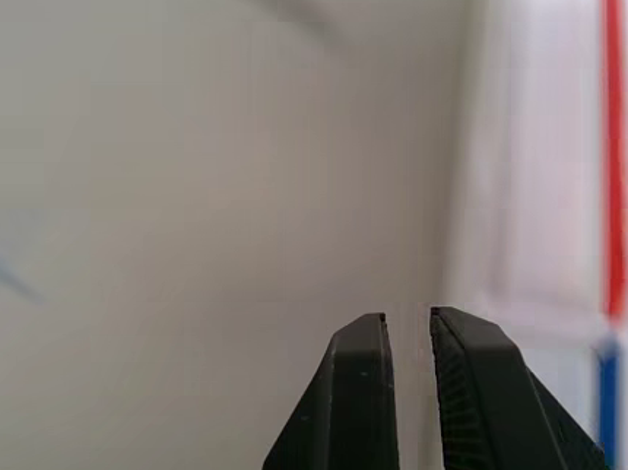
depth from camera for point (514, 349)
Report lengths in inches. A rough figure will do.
3 in
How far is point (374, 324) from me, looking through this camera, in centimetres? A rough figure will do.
8 cm
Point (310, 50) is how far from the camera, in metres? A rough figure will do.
0.16 m
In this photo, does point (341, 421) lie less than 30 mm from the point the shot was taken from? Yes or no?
No
